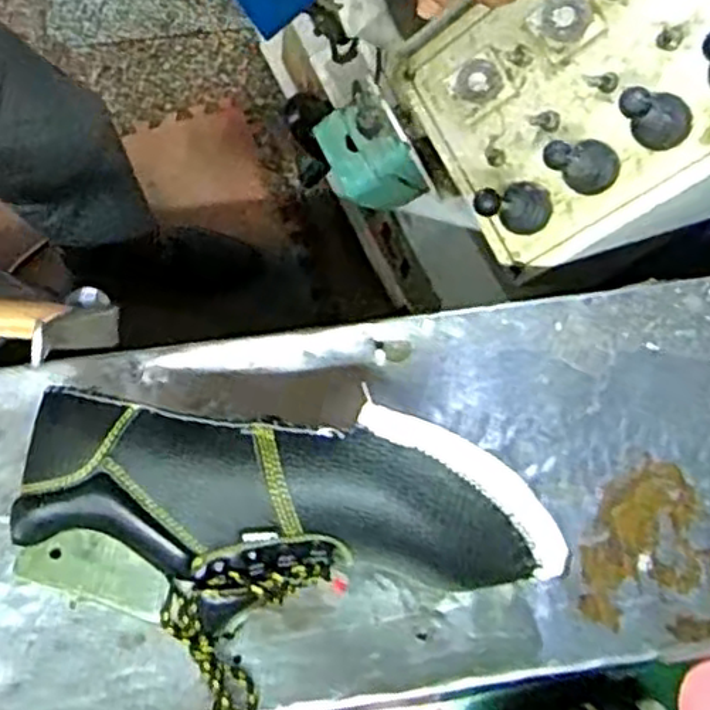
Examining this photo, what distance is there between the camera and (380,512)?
18.38 inches

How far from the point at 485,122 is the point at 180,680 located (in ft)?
1.569

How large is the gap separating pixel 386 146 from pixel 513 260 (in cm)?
14.3

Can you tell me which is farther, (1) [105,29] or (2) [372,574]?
(1) [105,29]

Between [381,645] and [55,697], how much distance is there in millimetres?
189

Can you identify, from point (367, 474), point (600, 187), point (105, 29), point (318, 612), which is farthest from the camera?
point (105, 29)

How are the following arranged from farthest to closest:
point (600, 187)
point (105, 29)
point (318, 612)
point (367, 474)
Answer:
point (105, 29)
point (600, 187)
point (318, 612)
point (367, 474)

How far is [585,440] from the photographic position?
1.919 ft

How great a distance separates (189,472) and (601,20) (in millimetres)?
464

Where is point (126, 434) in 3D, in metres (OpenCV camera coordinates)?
(-0.125, 0.043, 0.473)

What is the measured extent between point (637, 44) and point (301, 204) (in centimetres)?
75.5

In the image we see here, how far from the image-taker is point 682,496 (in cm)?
57.7

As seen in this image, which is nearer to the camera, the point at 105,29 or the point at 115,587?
the point at 115,587

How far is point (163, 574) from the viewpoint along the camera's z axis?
0.474m

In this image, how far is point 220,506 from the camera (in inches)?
18.49

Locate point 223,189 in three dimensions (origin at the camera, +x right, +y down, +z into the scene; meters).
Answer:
(-0.208, -0.262, 1.346)

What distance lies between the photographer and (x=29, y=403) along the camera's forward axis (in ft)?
1.790

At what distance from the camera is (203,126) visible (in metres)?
1.377

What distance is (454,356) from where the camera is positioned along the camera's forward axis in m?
0.587

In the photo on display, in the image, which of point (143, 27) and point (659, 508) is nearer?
point (659, 508)

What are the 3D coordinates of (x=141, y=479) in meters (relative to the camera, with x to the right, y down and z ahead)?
(-0.116, 0.067, 0.467)

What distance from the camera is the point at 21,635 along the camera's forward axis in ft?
1.663

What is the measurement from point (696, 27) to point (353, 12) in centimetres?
24.8
